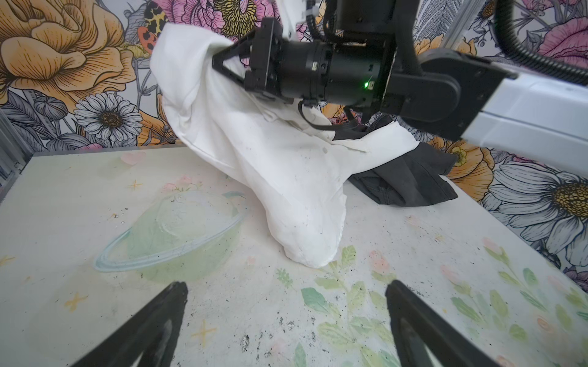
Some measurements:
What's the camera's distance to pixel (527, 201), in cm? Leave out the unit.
59.0
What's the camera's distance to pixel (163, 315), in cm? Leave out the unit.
7.6
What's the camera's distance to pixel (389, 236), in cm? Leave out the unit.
47.3
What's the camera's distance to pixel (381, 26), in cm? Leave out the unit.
17.5
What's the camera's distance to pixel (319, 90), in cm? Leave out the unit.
22.0
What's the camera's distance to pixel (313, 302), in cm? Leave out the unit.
34.8
